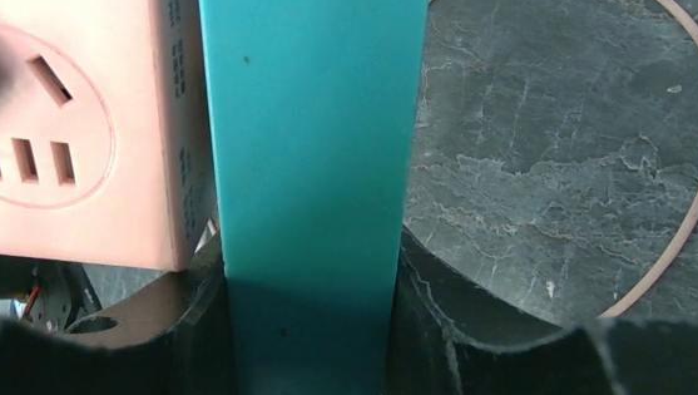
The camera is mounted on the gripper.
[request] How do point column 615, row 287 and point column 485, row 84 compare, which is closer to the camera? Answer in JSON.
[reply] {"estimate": "point column 615, row 287"}
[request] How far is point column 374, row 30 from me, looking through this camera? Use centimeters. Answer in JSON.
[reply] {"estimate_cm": 7.4}
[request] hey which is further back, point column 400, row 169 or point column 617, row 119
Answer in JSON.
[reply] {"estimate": "point column 617, row 119"}
